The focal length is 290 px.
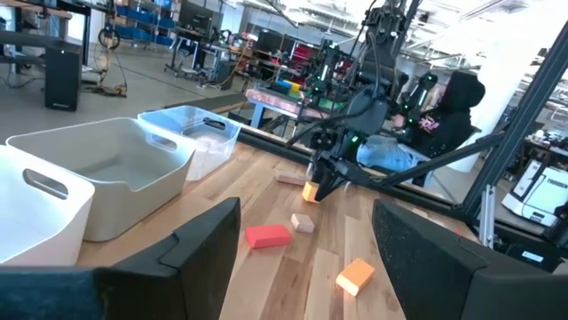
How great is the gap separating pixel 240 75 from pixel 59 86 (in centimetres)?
235.7

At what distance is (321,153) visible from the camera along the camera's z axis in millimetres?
538

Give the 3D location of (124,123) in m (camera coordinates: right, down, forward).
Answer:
(-0.257, -0.063, 0.455)

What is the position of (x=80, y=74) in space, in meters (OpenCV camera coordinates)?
(-2.042, -0.877, 2.825)

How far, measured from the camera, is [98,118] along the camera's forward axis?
2.786 m

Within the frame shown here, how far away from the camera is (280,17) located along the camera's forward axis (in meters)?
4.189

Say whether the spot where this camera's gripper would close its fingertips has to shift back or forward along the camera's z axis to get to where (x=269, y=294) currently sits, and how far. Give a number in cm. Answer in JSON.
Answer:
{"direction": "forward", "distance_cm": 20.6}

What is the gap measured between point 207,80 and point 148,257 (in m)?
4.740

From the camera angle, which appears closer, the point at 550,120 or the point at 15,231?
the point at 15,231

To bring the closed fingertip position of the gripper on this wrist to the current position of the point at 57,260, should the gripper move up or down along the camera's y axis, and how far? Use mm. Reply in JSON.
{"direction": "down", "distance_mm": 67}

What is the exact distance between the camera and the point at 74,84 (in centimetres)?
275.3

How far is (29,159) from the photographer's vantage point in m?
0.278

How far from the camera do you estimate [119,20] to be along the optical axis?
13.888 ft

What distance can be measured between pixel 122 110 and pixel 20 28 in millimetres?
1314

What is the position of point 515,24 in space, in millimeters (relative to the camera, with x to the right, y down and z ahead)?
(2842, -1713, 3530)

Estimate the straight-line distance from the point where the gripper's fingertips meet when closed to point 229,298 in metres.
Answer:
0.233

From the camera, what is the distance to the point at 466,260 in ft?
0.206

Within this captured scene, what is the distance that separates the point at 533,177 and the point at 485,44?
1.880 m

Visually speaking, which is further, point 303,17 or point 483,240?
point 303,17

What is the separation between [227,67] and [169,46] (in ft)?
3.633

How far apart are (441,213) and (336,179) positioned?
35.0 cm

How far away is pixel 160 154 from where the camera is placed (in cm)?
46.7

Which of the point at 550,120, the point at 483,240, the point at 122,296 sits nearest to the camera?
the point at 122,296

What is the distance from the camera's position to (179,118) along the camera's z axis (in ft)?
2.084

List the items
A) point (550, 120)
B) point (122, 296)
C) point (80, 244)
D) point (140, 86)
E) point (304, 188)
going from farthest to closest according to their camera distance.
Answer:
1. point (140, 86)
2. point (550, 120)
3. point (304, 188)
4. point (80, 244)
5. point (122, 296)

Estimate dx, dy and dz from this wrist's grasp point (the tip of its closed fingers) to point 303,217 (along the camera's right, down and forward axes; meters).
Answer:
(0.019, 0.071, 0.365)
